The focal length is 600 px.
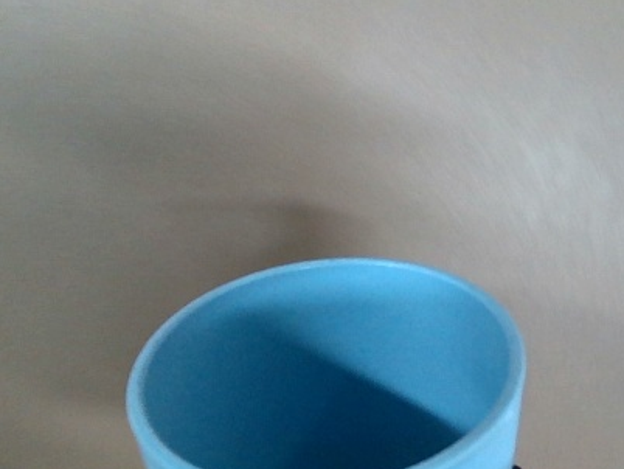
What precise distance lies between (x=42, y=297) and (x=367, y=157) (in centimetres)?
13.1

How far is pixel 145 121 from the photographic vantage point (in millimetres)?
220

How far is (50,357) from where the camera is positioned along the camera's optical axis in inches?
9.40

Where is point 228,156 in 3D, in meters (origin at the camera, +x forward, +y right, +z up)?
(0.218, -0.028, 0.027)

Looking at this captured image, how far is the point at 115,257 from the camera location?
22.9cm

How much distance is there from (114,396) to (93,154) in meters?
0.09

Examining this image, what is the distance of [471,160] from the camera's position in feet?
0.68

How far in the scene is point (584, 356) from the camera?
8.40 inches

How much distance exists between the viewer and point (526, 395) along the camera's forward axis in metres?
0.22

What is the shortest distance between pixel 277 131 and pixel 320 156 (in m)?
0.02

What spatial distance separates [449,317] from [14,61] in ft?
0.58

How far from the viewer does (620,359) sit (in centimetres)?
21.2

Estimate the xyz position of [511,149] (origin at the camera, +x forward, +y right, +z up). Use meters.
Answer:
(0.205, 0.070, 0.030)

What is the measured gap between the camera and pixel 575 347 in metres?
0.21

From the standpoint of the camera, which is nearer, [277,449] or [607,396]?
[277,449]

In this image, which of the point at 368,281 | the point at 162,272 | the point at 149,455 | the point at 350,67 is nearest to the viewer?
the point at 149,455

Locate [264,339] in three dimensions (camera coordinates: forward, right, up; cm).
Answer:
(14.8, -1.1, -2.6)

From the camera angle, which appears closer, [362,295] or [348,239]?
[362,295]

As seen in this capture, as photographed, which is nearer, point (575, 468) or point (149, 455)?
point (149, 455)

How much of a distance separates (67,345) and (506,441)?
184 mm

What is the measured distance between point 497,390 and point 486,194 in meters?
0.10

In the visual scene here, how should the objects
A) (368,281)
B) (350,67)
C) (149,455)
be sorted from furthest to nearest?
1. (350,67)
2. (368,281)
3. (149,455)

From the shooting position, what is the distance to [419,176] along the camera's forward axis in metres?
0.21
